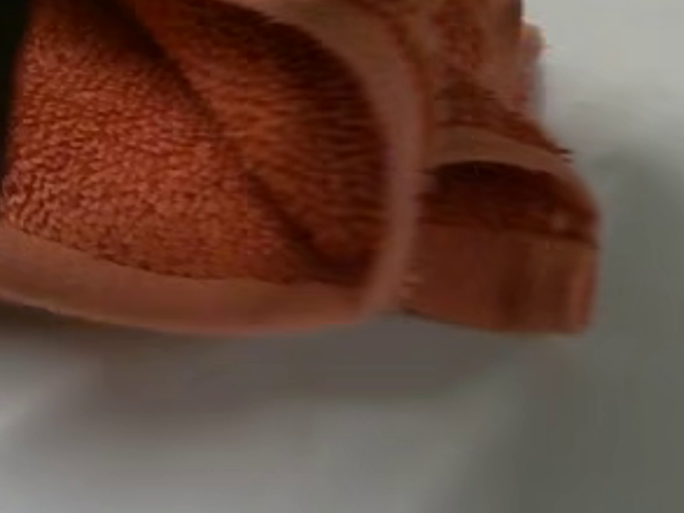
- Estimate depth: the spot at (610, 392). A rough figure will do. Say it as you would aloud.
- fifteen centimetres
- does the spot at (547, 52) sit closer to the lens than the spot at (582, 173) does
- no
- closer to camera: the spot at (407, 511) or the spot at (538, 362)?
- the spot at (407, 511)
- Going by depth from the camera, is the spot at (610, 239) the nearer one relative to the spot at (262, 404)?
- no
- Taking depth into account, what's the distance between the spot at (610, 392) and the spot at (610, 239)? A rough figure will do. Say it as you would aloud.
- four centimetres
